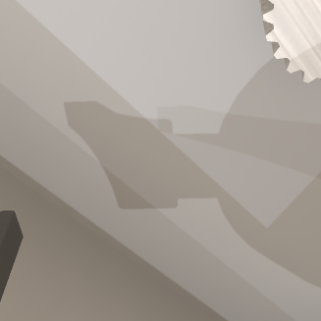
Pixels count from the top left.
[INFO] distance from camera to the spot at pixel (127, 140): 13.8 centimeters
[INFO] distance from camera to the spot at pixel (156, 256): 16.5 centimeters
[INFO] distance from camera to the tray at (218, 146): 13.8 centimeters
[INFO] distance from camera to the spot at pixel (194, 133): 13.6 centimeters
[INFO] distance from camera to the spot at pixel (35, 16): 11.9 centimeters
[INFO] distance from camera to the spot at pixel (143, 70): 12.5 centimeters
